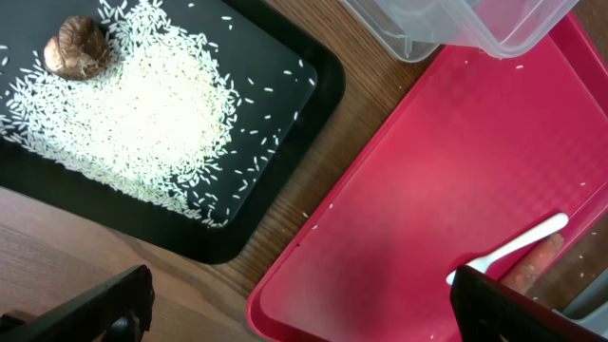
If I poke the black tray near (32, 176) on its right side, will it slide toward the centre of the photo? no
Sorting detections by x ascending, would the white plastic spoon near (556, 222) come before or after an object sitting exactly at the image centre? after
